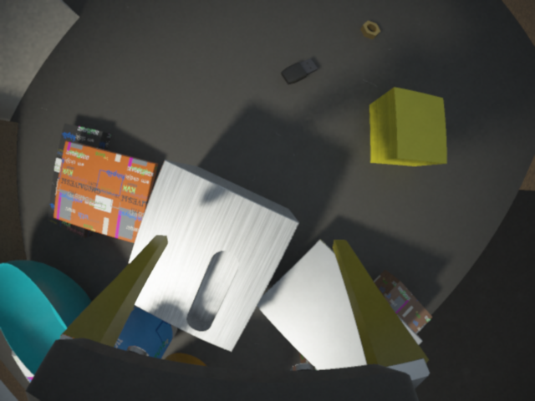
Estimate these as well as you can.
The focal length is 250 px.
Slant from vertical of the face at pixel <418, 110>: 90 degrees
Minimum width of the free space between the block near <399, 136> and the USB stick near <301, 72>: 5.6 cm
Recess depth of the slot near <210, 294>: 1.3 cm
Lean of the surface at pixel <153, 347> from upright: 0 degrees
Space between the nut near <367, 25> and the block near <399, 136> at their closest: 7.2 cm
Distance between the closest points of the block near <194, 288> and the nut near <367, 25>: 18.3 cm
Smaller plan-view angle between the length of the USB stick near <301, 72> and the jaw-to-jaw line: 32 degrees
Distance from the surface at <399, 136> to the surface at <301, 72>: 9.6 cm
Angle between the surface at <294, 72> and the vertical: 89 degrees
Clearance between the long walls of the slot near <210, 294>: 1.7 cm
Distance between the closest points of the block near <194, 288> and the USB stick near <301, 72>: 9.6 cm
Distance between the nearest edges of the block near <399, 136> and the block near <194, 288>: 8.3 cm
